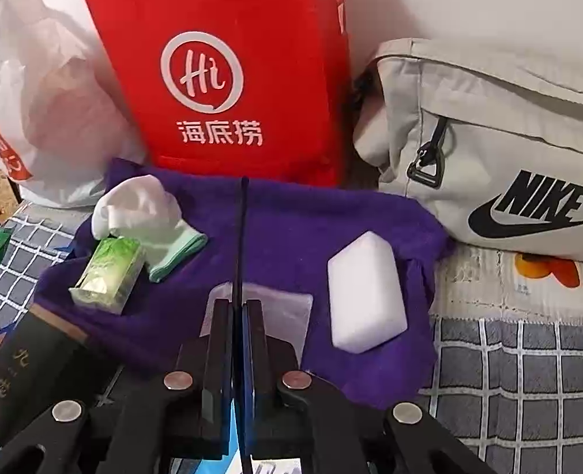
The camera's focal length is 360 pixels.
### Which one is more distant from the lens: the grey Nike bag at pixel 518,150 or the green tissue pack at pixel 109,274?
The green tissue pack

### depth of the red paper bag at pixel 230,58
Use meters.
0.272 meters

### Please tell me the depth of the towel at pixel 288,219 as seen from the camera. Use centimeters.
36.1 centimeters

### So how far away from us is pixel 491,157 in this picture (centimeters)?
25.6 centimeters

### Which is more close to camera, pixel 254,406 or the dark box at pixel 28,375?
Pixel 254,406

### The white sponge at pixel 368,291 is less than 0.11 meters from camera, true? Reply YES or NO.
NO

